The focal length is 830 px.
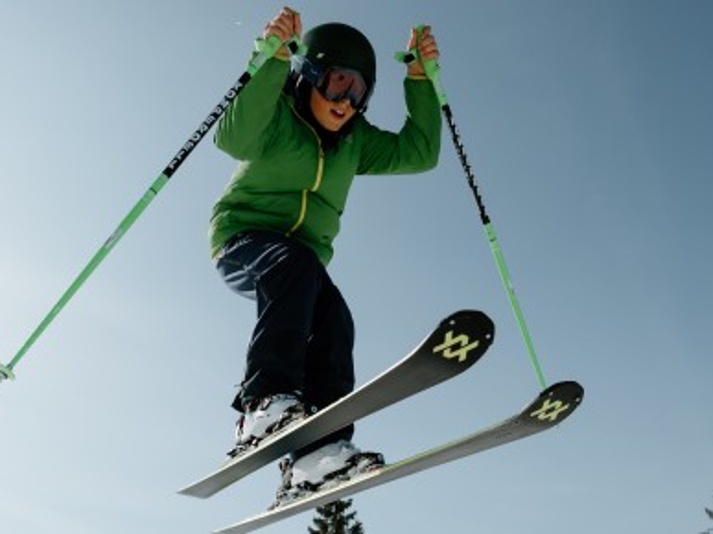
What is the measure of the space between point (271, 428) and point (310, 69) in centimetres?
215

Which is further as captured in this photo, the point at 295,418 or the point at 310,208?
the point at 310,208

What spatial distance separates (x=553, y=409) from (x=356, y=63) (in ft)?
7.61

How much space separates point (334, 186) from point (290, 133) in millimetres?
506

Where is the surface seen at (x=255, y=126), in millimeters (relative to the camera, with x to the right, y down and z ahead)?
(-569, -791, 4652)

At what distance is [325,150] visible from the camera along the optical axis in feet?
16.8

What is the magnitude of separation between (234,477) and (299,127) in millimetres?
2190

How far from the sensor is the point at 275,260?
15.4ft

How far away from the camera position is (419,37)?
19.6 feet

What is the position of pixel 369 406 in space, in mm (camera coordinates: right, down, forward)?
(64, 703, 4215)

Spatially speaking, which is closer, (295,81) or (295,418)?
(295,418)

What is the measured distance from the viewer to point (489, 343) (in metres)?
3.90

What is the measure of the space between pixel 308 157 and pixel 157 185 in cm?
113

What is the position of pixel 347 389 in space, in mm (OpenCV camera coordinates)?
(-56, 729, 4954)

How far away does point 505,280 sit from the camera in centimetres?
640

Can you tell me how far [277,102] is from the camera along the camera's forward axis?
15.7ft

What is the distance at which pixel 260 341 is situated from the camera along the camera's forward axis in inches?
180

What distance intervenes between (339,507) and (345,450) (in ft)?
108

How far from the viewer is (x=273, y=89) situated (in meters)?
4.61

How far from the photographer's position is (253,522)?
5212 mm
